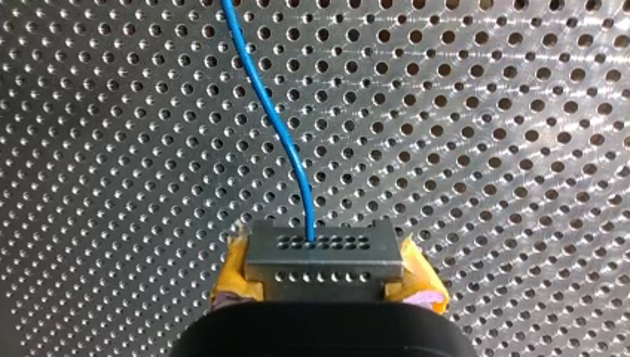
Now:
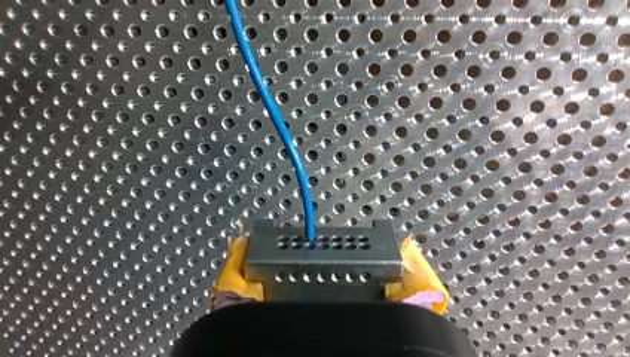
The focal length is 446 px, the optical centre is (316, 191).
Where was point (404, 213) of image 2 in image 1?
[409, 209]
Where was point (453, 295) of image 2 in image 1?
[456, 291]
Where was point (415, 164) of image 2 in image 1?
[420, 160]
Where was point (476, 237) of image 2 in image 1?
[479, 233]
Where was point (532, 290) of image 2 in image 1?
[534, 287]
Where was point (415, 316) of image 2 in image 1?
on the gripper
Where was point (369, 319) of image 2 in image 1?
on the gripper
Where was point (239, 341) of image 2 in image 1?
on the gripper
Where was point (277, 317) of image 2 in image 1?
on the gripper
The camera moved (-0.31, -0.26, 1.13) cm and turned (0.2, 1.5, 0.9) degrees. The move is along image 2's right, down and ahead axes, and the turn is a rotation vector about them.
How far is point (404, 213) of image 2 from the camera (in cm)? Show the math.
Same point in image 1: (409, 209)
Lens distortion: small
Corrected for the turn = (409, 209) rotated by (-0.2, -1.5, -0.9) degrees = (397, 209)
Shift in x = 397 - 404 = -7 px, too small to triangulate
Depth ≈ 32.0 cm
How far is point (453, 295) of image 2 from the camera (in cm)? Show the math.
Same point in image 1: (456, 291)
Lens distortion: small
Corrected for the turn = (456, 291) rotated by (-0.2, -1.5, -0.9) degrees = (445, 290)
Shift in x = 445 - 453 = -8 px, too small to triangulate
Depth ≈ 34.1 cm
